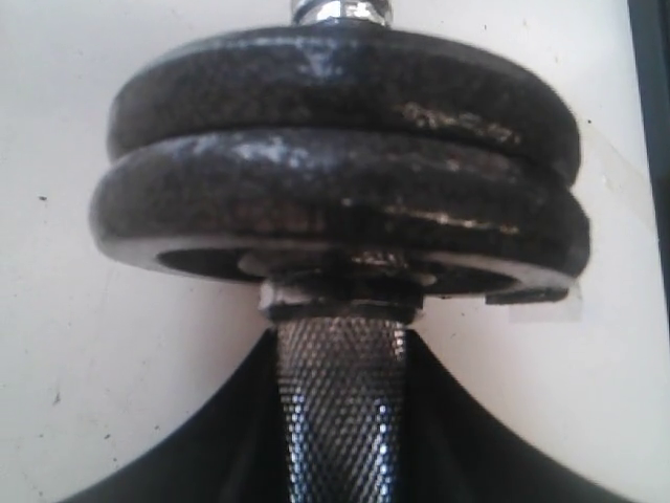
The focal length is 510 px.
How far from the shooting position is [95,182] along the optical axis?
0.143 metres

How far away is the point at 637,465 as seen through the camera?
17.3 centimetres

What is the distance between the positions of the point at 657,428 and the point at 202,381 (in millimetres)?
156

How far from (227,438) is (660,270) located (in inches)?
7.64

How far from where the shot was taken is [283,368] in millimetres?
89

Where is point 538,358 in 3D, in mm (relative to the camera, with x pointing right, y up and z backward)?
(69, -44, -174)

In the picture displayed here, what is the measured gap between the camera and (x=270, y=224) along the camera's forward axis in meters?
0.058

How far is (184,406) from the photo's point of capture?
0.134 meters

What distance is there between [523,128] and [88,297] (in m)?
0.114

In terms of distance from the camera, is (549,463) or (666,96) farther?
(666,96)

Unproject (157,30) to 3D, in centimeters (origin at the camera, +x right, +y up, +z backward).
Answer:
(-5.5, 6.2, -16.4)

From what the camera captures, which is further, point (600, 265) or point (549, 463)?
point (600, 265)

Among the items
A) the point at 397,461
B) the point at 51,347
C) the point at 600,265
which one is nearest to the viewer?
the point at 397,461

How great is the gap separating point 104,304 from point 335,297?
80 mm

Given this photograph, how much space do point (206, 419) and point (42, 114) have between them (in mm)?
108

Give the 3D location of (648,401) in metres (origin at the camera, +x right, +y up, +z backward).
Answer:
(0.111, -0.061, -0.183)

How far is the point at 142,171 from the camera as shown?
0.065m

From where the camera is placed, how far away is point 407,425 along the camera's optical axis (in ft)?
0.286

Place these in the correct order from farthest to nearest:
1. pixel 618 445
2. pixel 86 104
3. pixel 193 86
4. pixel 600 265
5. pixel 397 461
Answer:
pixel 600 265, pixel 618 445, pixel 86 104, pixel 397 461, pixel 193 86

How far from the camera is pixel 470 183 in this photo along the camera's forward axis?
2.40 inches

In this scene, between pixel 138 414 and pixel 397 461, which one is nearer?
pixel 397 461

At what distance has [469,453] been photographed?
0.069 metres

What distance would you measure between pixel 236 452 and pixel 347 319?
26 mm
